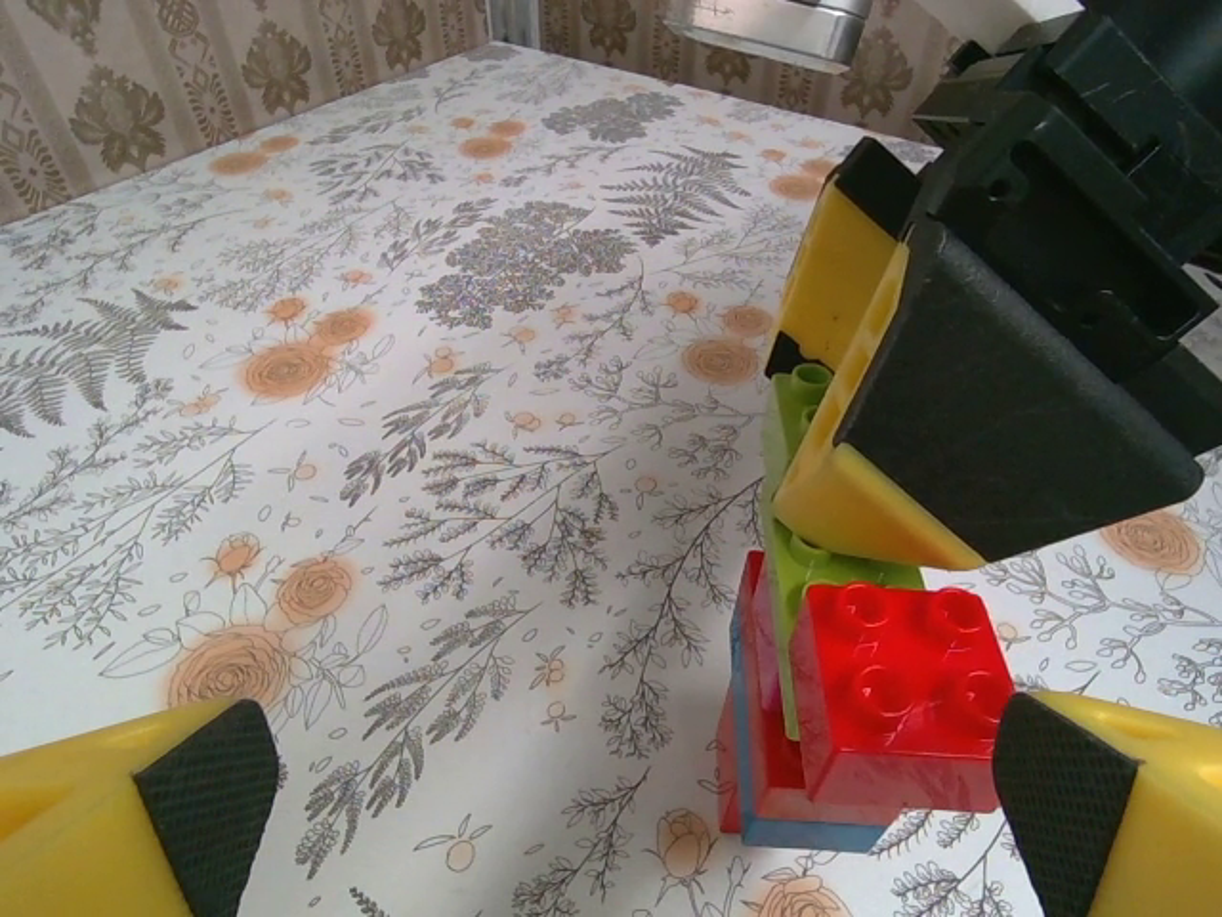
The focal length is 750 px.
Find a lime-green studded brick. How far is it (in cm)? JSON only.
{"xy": [799, 564], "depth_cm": 15.5}
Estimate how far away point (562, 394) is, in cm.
36.5
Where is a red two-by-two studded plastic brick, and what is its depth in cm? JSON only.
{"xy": [902, 677], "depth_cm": 12.1}
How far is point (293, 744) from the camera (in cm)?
23.9
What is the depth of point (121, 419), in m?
0.35
